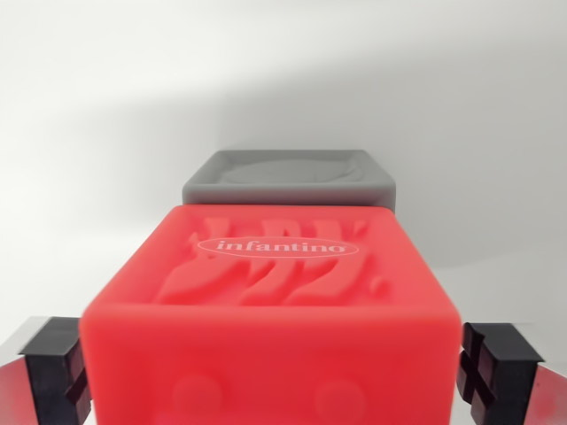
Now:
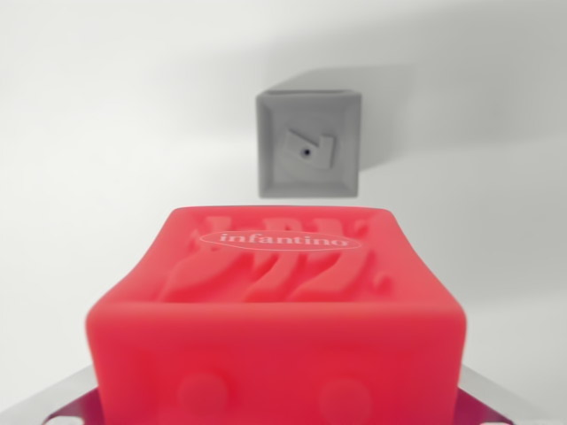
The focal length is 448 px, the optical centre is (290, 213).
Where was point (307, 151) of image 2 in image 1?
hidden
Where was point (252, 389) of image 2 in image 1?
moved
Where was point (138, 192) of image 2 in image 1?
[14, 312]
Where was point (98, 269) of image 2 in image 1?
out of view
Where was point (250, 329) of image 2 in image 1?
moved
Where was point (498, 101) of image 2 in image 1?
out of view
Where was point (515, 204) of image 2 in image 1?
out of view
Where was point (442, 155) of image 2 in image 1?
[519, 256]
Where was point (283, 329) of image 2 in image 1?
moved
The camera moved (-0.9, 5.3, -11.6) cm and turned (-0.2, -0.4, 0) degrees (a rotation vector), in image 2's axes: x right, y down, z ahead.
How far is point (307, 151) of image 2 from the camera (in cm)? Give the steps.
Same point in image 1: hidden, so can't triangulate
Depth ~ 24.0 cm
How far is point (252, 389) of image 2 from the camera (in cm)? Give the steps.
Same point in image 1: it moved, so can't triangulate
Depth ~ 7.2 cm
